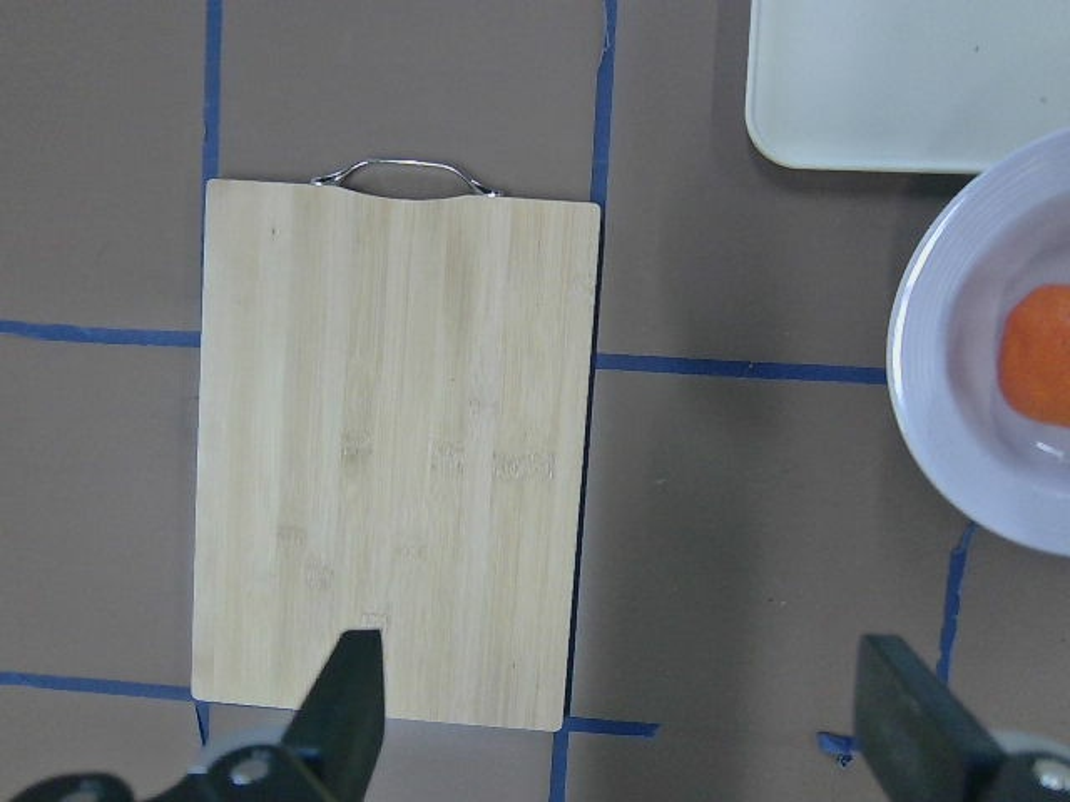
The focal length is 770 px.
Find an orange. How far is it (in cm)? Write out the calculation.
Position in the image: (1034, 350)
Endpoints: (1034, 291), (1034, 418)
Size in the image = 418 − 291 = 127 px
True size ≈ 7.0 cm
Depth = focal length × true size ÷ size in the image = 770 × 7.0 ÷ 127 = 42.4 cm
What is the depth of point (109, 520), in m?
0.505
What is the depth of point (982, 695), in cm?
49.0
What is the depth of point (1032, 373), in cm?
41.9
